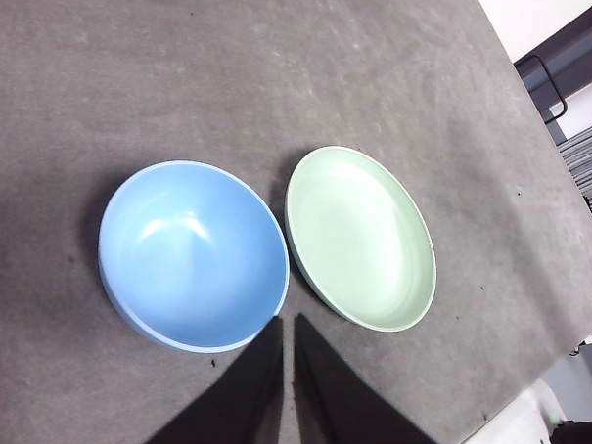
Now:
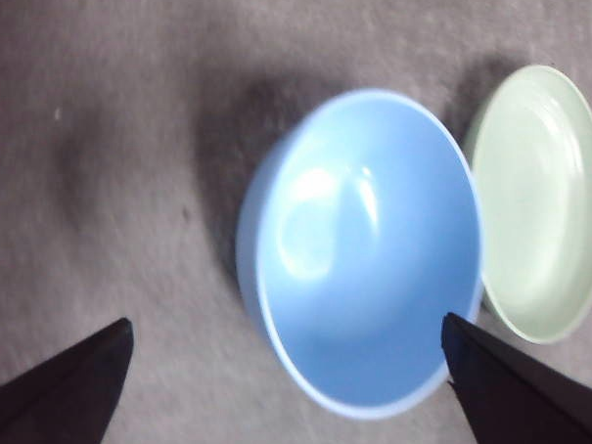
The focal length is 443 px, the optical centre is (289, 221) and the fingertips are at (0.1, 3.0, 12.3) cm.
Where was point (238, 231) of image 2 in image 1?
[98, 261]
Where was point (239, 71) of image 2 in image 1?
[103, 173]
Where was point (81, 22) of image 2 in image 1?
out of view
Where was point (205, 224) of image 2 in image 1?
[86, 265]
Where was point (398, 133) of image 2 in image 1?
[213, 189]
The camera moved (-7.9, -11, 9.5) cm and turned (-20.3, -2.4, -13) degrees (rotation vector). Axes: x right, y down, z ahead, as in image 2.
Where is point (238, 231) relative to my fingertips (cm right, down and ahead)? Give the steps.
Same point in image 1: (98, 261)
Lens distortion: small
Corrected for the turn = (98, 261) rotated by (20.3, 2.4, 13) degrees = (125, 59)
Disparity in y = 59 - 231 = -172 px
Pixels from centre = 59 - 221 = -162 px
Depth = (focal length * move down - pixels from centre * move ahead) / disparity = (443 * (-11) - (-162) * 9.5) / (-172) = (-4873 - (-1539)) / (-172) = -3334 / (-172) = 19.4 cm
Right of the camera = (x - centre x) * depth / focal length = (238 - 289) * 19.4 / 443 = -2.2 cm
Down from the camera = (y - centre y) * depth / focal length = (231 - 221) * 19.4 / 443 = 0.4 cm
Offset = (right, down, depth) - fingertips = (-2.2, 0.4, 19.4) - (0.1, 3.0, 12.3) = (-2.3, -2.6, 7.1) cm
Would closing now pinch that exact spot? no
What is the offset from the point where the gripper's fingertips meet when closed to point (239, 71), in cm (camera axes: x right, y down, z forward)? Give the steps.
Same point in image 1: (103, 173)
Lens distortion: small
Corrected for the turn = (103, 173) rotated by (20.3, 2.4, 13) degrees = (139, -42)
Disparity in y = -42 - 71 = -113 px
Pixels from centre = -42 - 221 = -263 px
Depth = (focal length * move down - pixels from centre * move ahead) / disparity = (443 * (-11) - (-263) * 9.5) / (-113) = (-4873 - (-2498.5)) / (-113) = -2374.5 / (-113) = 21.0 cm
Right of the camera = (x - centre x) * depth / focal length = (239 - 289) * 21.0 / 443 = -2.4 cm
Down from the camera = (y - centre y) * depth / focal length = (71 - 221) * 21.0 / 443 = -7.1 cm
Offset = (right, down, depth) - fingertips = (-2.4, -7.1, 21.0) - (0.1, 3.0, 12.3) = (-2.5, -10.1, 8.7) cm
Would closing now pinch that exact spot? no
